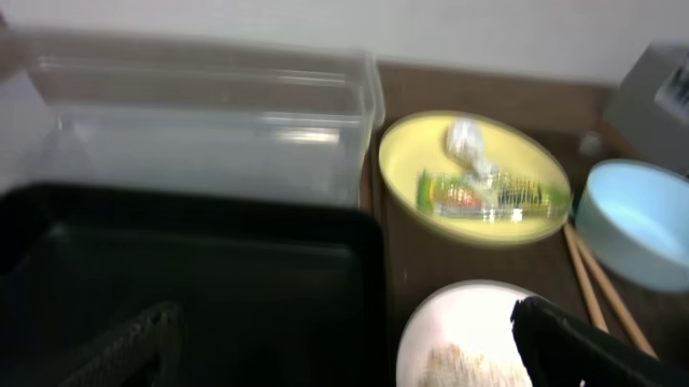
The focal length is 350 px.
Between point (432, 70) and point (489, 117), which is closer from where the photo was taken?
point (489, 117)

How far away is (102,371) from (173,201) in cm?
21.2

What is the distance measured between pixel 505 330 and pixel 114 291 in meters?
0.267

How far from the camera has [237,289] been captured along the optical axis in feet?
0.811

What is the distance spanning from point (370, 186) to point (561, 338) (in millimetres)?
269

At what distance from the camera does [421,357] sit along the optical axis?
0.213 metres

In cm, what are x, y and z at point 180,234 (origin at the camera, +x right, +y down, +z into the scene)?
(-13.3, 3.2, 27.7)

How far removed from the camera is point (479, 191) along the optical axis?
1.088 ft

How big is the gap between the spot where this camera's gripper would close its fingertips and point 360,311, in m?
0.157

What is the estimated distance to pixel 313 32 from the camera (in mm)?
536

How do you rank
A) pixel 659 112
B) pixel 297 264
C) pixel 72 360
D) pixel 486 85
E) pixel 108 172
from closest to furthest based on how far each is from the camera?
pixel 72 360, pixel 297 264, pixel 108 172, pixel 659 112, pixel 486 85

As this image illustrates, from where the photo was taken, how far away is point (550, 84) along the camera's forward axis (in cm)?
55.8

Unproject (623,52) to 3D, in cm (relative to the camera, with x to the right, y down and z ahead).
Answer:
(43.7, -22.5, 54.7)

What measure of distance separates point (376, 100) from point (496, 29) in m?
0.388

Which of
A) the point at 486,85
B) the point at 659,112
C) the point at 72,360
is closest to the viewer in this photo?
the point at 72,360

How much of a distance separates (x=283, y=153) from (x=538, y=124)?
1.113ft

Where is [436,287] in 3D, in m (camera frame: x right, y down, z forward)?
(0.067, 0.070, 0.263)

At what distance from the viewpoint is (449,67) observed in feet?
1.865

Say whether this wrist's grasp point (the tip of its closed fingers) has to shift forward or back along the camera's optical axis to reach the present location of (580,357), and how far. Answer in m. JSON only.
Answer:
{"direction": "back", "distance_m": 0.028}

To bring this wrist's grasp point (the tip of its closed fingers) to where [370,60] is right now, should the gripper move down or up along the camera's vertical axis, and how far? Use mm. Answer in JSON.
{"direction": "up", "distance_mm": 149}

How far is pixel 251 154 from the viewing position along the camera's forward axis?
0.355 m

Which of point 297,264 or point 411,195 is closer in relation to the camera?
point 297,264

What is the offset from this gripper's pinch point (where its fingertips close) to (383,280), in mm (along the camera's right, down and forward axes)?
(25, 22, 133)

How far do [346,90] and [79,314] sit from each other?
0.276m

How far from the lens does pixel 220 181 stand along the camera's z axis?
0.320 metres

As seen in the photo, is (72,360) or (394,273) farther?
(394,273)

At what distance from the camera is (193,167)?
33.0cm
